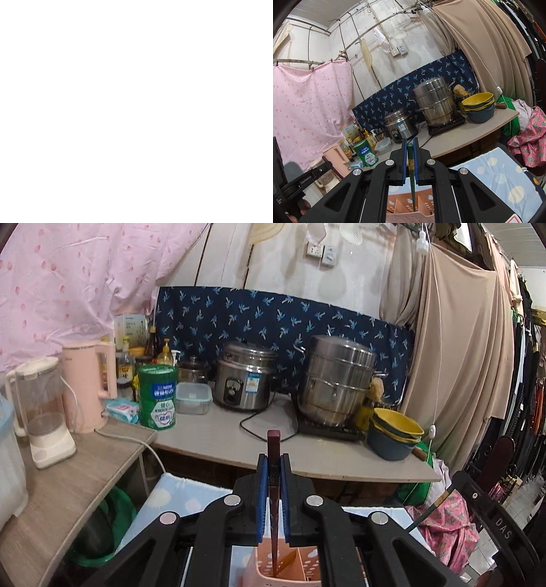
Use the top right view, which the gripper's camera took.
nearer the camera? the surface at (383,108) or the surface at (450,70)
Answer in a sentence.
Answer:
Between the surface at (383,108) and the surface at (450,70), the one closer to the camera is the surface at (450,70).
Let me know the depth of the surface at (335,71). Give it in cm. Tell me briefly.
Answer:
The surface at (335,71) sits 93.9 cm from the camera.
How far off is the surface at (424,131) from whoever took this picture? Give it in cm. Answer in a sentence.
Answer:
From the viewpoint of this photo, the surface at (424,131) is 90.8 cm away.
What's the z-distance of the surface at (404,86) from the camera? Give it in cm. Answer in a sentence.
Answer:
In camera coordinates, the surface at (404,86) has a depth of 102.8 cm.
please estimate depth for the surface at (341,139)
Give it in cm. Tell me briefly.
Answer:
The surface at (341,139) sits 92.9 cm from the camera.
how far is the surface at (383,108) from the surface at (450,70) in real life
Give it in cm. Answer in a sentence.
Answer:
A string stretched from the surface at (450,70) to the surface at (383,108) would measure 81.1 cm.
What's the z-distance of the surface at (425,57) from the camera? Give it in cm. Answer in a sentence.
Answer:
From the viewpoint of this photo, the surface at (425,57) is 104.4 cm away.
